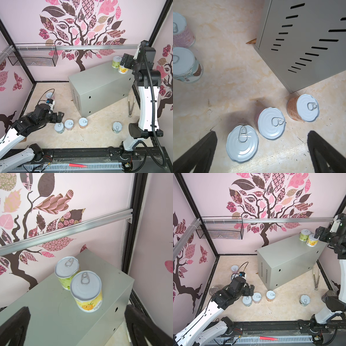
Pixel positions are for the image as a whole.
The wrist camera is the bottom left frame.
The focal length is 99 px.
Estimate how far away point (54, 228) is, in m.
0.446
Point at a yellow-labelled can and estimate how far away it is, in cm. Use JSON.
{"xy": [86, 290], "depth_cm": 22.4}
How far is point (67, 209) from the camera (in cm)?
40.2
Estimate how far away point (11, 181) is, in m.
0.320
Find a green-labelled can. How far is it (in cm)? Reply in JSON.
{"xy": [67, 274], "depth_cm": 26.8}
